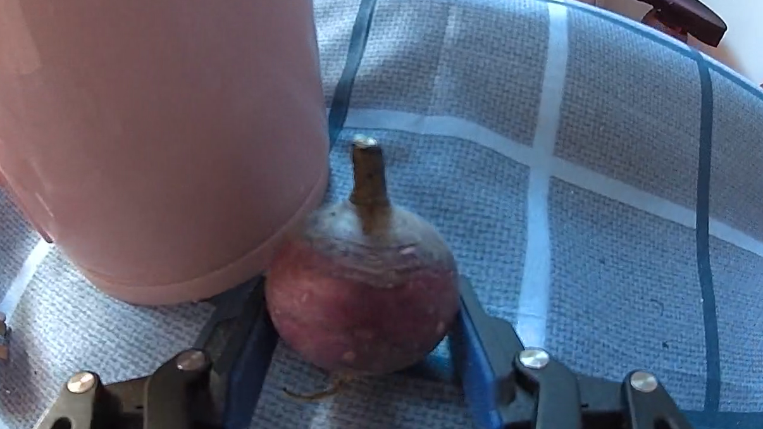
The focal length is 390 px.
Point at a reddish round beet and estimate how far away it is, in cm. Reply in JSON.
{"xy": [364, 283], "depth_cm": 8.3}
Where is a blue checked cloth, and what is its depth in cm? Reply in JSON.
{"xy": [624, 197], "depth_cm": 15.9}
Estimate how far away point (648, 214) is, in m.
0.15
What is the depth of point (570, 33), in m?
0.17
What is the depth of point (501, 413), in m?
0.07
